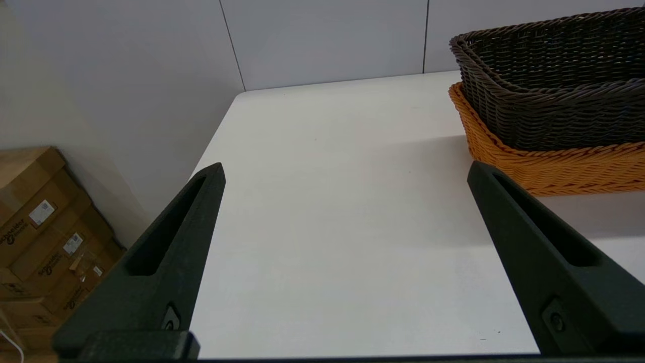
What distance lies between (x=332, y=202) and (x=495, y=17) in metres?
0.52

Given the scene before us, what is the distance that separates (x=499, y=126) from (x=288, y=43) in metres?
0.47

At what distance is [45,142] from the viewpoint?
0.82 metres

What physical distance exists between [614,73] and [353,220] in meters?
0.41

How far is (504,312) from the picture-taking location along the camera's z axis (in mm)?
292

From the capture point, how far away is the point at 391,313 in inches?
11.90

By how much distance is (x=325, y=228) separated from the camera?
391mm

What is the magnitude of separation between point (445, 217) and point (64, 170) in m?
0.99

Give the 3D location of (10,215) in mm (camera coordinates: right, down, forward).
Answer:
(-736, 69, 750)

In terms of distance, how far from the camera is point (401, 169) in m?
0.46

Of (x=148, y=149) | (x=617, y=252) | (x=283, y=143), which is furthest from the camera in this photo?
(x=148, y=149)

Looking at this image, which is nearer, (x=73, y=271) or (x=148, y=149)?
(x=148, y=149)

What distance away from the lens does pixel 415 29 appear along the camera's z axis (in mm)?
641

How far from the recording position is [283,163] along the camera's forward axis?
49.9cm

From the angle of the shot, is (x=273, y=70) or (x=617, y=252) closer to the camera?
(x=617, y=252)

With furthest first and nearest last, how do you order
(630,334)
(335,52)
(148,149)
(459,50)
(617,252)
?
(148,149) → (335,52) → (459,50) → (617,252) → (630,334)

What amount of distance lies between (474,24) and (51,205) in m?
1.10

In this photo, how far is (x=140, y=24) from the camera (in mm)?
629

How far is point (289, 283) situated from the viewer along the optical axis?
33.9cm

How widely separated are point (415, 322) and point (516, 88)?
0.24 m

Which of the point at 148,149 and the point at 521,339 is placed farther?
the point at 148,149

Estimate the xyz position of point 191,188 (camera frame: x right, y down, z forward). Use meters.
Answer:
(-0.042, 0.001, 0.101)

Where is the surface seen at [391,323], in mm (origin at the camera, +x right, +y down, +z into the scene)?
(59, 126, 296)
